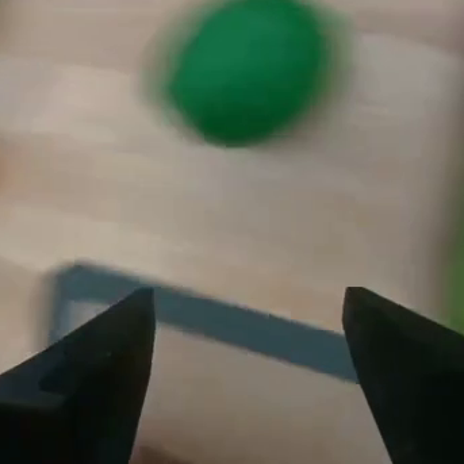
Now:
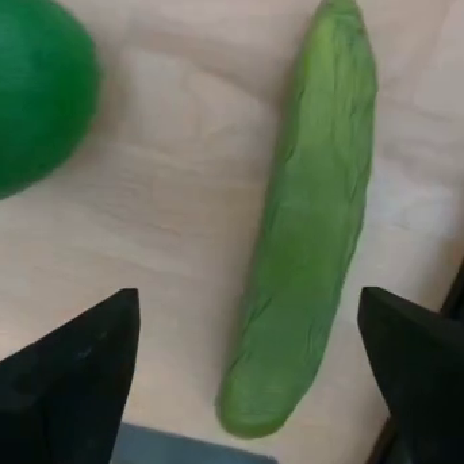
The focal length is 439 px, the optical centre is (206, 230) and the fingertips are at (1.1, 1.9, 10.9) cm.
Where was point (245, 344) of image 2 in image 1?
[457, 257]
